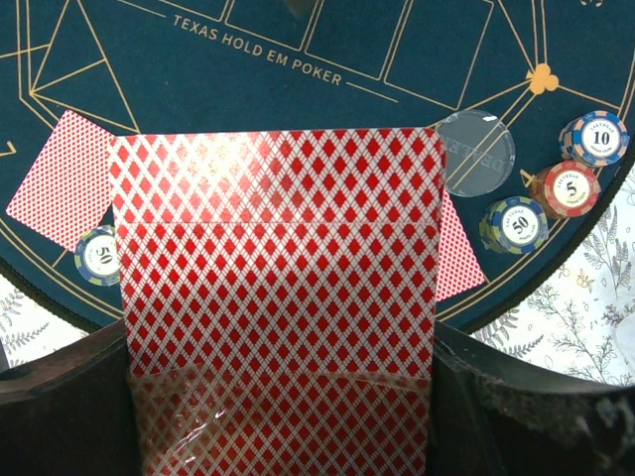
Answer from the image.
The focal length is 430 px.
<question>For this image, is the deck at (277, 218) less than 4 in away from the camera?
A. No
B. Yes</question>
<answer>B. Yes</answer>
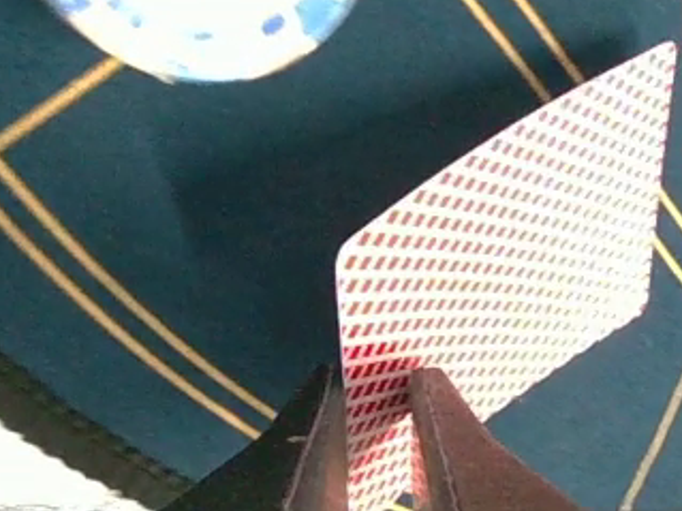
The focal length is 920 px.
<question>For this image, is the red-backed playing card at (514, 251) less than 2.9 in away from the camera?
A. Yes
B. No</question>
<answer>B. No</answer>
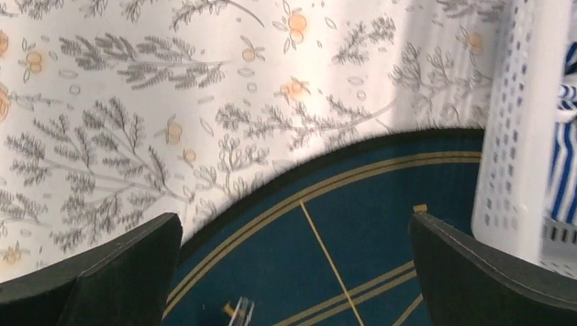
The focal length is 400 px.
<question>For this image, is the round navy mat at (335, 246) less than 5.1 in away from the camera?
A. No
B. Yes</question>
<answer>A. No</answer>
